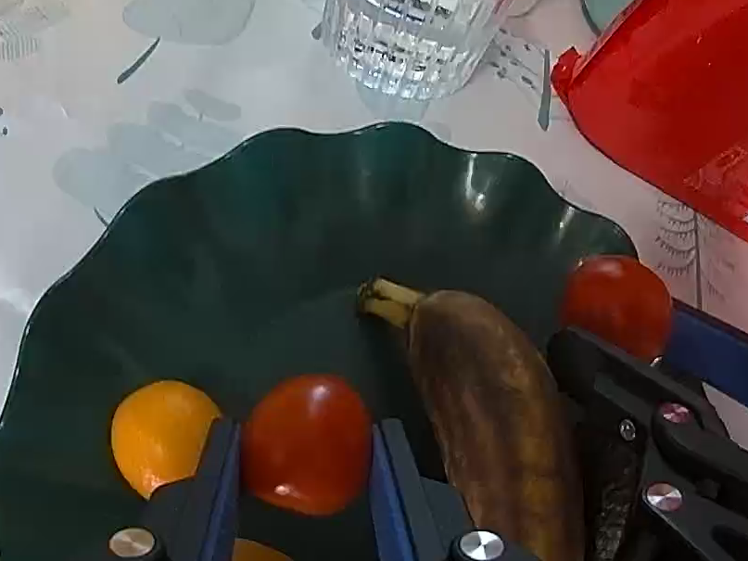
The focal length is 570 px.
If the aim is to nudge the tomato at x=308, y=437 so it ends up nearer the banana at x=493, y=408, should the gripper contact the tomato at x=308, y=437 on its right or left side from the camera's perspective?
A: right B: left
B

In the camera image, is it false that the banana isn't on the tomato at x=308, y=437's right?
A: no B: yes
B

Which way should the green plate at x=225, y=278 slide to get farther from the centre of the photo, right or left?
A: right B: left
B

To push the green plate at x=225, y=278 off the farther of the photo's left and right edges, which side of it do I poke, left or right?
A: right B: left
B

